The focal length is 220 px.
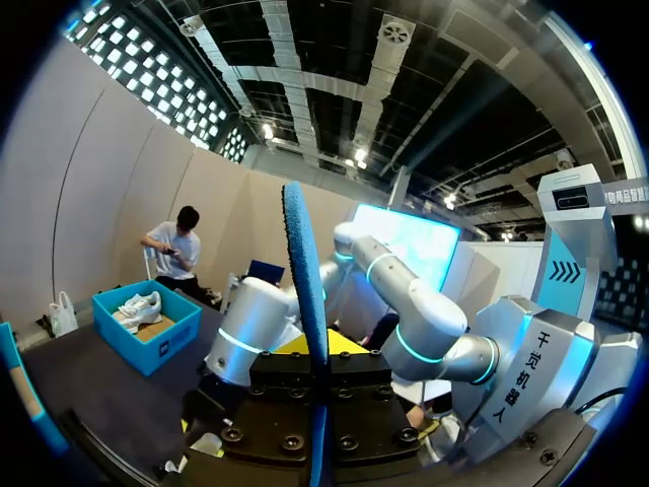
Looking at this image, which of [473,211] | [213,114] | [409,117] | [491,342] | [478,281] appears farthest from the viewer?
[473,211]

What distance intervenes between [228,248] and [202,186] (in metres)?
0.88

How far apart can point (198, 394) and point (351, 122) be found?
5856mm

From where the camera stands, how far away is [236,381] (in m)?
0.29

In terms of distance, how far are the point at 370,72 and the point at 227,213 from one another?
3273 millimetres

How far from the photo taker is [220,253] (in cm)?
262.3

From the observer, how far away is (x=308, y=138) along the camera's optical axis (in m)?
5.89

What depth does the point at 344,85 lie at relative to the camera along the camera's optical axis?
324.0 centimetres

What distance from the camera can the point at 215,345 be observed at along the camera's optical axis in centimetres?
31.3

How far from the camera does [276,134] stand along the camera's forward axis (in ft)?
21.43

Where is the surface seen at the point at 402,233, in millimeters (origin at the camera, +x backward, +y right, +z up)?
(-1799, 699, 126)

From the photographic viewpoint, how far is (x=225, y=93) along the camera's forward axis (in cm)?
452.3

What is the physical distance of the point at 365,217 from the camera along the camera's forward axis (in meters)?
2.08

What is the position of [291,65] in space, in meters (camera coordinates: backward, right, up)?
(-2.996, -0.601, 3.532)

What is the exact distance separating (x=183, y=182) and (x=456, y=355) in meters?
2.81

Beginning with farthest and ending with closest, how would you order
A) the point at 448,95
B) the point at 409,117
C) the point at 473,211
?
the point at 473,211, the point at 409,117, the point at 448,95

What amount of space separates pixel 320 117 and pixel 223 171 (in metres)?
3.88

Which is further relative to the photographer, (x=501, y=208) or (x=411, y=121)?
(x=501, y=208)

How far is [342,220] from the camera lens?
2408 mm

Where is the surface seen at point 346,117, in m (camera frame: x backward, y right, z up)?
(-4.710, 0.601, 3.328)

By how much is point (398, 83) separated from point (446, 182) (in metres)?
3.45

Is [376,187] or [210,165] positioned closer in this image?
[210,165]

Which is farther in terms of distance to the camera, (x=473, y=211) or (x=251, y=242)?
(x=473, y=211)
